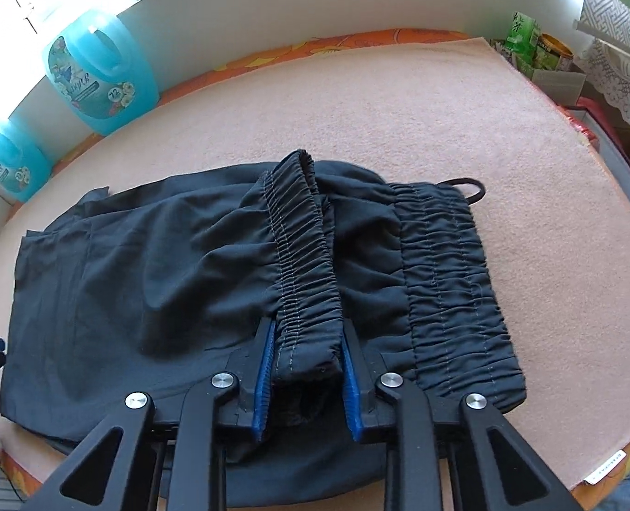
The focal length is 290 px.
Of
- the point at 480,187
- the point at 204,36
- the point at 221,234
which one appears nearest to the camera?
the point at 221,234

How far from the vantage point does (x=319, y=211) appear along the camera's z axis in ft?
0.372

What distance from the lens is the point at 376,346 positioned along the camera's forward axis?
0.349 feet

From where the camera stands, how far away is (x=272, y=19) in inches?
11.71

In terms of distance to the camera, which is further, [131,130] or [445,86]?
[131,130]

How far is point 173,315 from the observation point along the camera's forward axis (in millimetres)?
123

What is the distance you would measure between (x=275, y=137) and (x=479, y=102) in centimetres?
19.0

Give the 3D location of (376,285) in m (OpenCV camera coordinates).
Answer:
(0.026, 0.013, 0.119)

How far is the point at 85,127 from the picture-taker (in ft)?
1.155

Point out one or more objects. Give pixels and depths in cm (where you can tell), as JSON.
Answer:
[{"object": "pants", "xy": [138, 286], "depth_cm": 14.5}, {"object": "tin", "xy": [531, 41]}, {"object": "folded-over elastic band", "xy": [301, 249]}, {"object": "gathered waistband", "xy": [453, 286], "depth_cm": 11.3}]

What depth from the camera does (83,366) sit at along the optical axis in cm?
13.0

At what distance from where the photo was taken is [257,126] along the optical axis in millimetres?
243

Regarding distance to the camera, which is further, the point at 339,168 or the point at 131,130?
the point at 131,130

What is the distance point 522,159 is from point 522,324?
126mm

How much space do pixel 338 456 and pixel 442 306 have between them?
0.250 feet

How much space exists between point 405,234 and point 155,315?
5.01 inches

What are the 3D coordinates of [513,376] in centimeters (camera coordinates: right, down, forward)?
(8.1, 4.9, 8.7)

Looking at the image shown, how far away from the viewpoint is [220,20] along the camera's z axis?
28.3 cm
